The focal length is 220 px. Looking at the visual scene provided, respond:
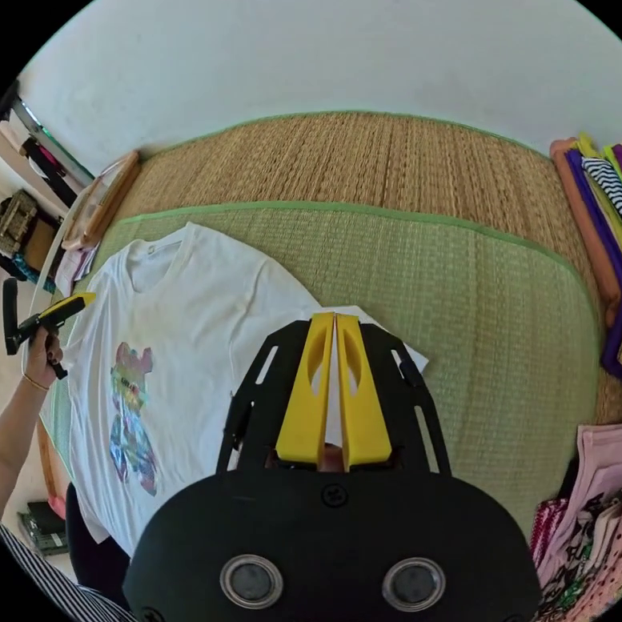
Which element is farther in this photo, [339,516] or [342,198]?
[342,198]

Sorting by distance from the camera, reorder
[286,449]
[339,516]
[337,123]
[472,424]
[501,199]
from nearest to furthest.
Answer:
[339,516], [286,449], [472,424], [501,199], [337,123]

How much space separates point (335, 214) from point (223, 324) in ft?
0.661

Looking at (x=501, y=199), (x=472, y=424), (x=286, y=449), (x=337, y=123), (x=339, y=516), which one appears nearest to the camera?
(x=339, y=516)

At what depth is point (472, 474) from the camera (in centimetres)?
15.1

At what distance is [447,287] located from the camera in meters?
0.216

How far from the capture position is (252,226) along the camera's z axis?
0.312m

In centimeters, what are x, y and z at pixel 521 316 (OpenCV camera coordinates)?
(23.7, 0.3, 18.3)

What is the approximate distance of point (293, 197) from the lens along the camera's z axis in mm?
312

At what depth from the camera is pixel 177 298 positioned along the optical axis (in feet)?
1.019

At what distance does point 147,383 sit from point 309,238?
1.059 ft

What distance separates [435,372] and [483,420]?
7.5 centimetres

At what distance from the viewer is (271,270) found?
0.900 feet

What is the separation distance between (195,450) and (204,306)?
7.55 inches

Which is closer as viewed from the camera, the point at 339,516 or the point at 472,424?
the point at 339,516

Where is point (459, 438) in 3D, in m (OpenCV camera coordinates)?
(0.145, 0.126, 0.168)

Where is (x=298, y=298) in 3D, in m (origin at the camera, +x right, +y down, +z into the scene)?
(-0.014, -0.015, 0.253)

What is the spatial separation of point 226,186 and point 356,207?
249 millimetres

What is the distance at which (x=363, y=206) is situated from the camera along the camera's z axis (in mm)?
273

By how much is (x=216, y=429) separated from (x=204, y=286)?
189 mm

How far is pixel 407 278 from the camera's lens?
0.235 meters

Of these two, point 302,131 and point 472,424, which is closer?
point 472,424

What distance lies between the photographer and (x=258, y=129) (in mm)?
401
